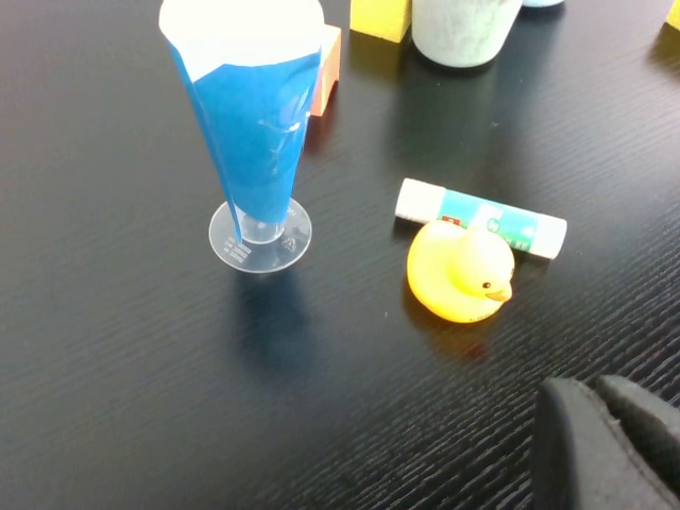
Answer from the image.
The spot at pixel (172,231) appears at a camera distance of 336 millimetres.
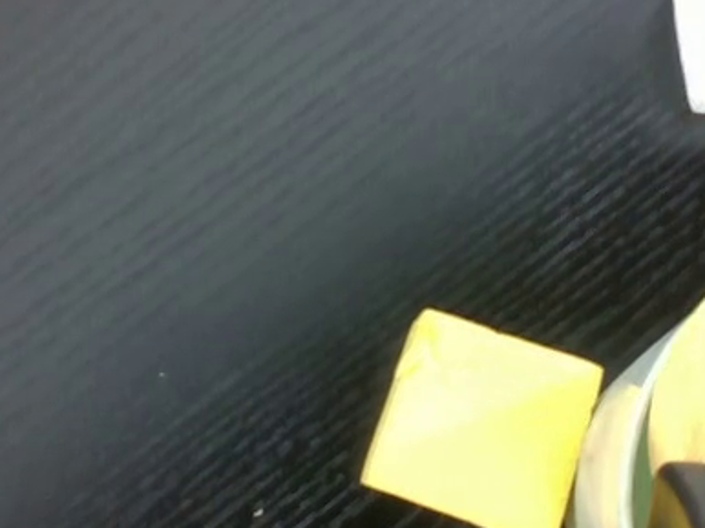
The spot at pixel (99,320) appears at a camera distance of 263 millimetres.
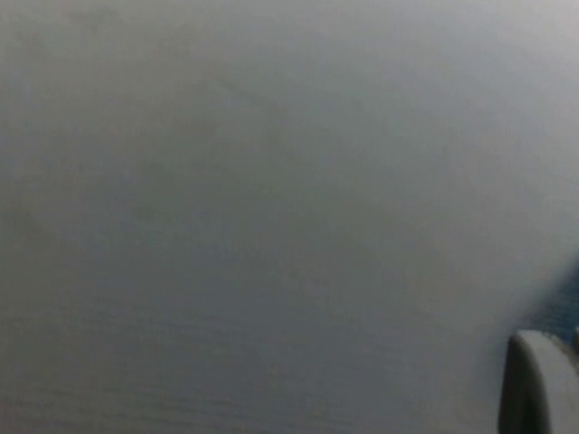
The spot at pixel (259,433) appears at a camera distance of 192 millimetres.
